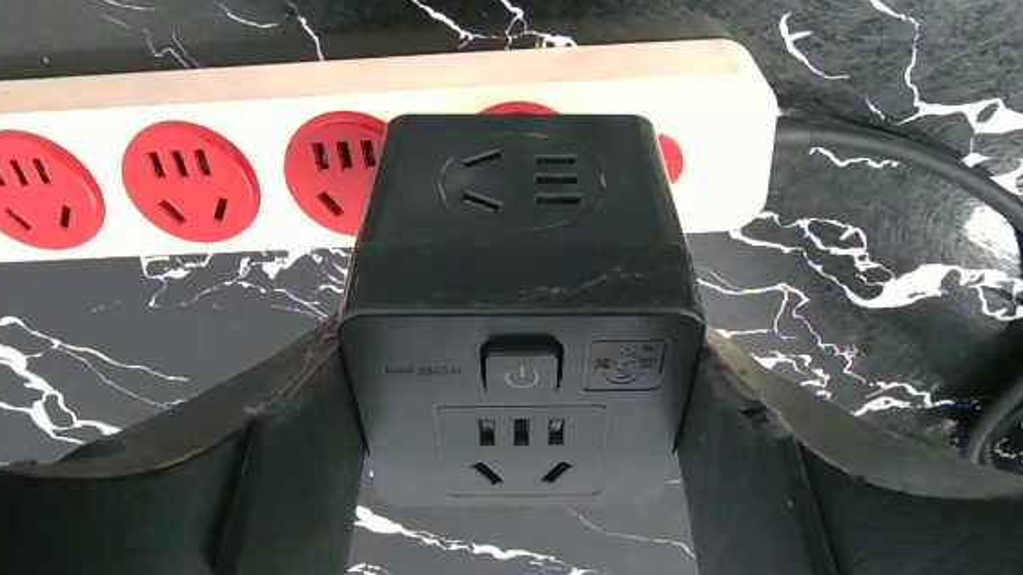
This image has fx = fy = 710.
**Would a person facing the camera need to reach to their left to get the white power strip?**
no

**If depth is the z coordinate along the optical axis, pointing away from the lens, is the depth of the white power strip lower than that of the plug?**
no

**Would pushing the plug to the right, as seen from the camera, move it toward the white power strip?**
no

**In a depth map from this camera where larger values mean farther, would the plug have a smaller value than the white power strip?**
yes

